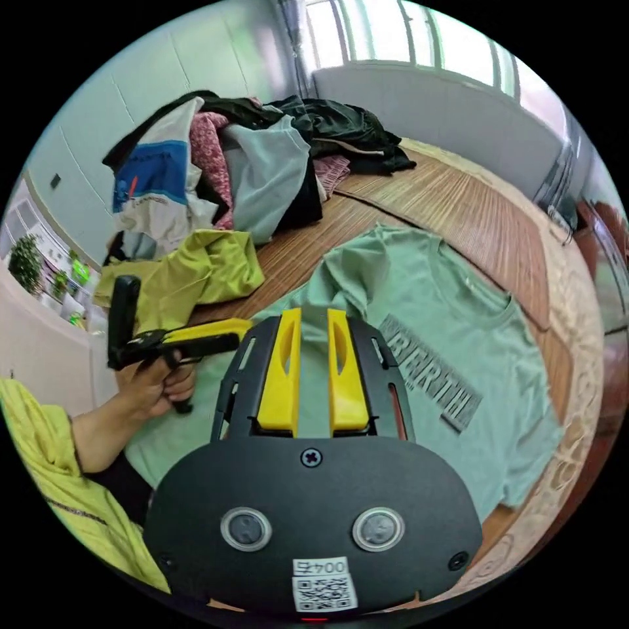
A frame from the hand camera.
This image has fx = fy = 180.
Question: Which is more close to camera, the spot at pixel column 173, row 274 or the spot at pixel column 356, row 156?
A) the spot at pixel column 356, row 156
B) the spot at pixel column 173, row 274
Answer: B)

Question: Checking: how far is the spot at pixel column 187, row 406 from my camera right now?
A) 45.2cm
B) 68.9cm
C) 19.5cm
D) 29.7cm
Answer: D)

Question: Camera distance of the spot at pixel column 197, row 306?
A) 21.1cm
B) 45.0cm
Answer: B)

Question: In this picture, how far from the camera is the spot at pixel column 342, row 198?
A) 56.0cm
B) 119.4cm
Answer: A)

